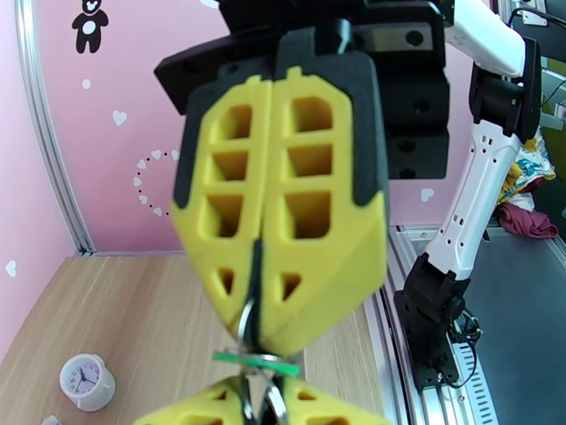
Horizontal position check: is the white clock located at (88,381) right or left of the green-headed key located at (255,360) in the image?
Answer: Left.
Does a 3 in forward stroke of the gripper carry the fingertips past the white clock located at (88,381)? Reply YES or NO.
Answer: NO.
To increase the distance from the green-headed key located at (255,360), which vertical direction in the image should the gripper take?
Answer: Down.
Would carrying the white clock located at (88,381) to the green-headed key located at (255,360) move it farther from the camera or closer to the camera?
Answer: Closer.
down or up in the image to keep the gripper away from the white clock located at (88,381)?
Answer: Up.
